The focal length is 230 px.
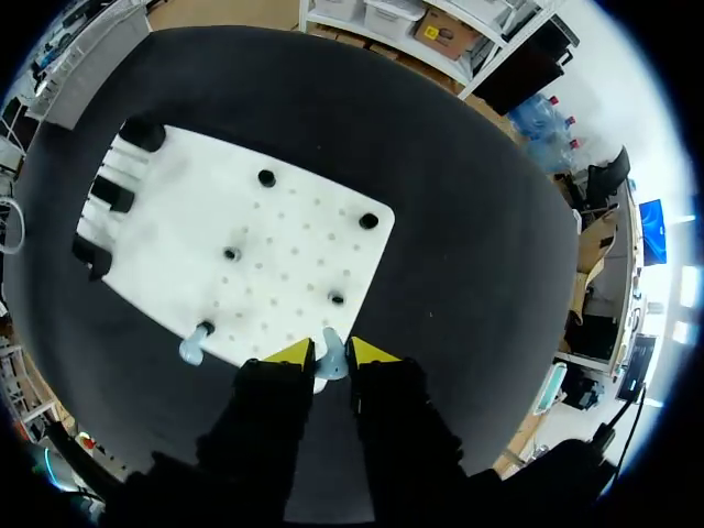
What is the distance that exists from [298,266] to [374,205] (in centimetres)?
7.3

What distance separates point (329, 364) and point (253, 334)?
8.0 centimetres

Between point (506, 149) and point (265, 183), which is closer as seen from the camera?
point (265, 183)

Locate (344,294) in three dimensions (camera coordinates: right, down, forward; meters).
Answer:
(0.005, 0.027, 0.168)

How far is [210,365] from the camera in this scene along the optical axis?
153 millimetres

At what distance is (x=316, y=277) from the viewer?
16.5 centimetres

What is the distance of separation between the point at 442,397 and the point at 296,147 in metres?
0.268

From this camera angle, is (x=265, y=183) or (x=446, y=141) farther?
(x=446, y=141)

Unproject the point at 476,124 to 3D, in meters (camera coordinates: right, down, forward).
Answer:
(0.162, -0.155, 0.205)

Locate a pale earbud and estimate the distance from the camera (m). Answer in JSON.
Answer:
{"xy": [327, 366], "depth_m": 0.102}

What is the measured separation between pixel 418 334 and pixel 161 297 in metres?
0.215

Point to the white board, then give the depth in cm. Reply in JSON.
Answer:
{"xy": [298, 259], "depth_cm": 16.3}

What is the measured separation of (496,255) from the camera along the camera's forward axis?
0.199 metres

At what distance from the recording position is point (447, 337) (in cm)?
18.6

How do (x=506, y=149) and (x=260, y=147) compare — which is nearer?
(x=260, y=147)

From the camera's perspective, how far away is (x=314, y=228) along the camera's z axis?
16.6cm

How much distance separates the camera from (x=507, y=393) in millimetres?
202

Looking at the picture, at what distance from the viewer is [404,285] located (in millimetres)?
181

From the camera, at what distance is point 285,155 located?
0.171m
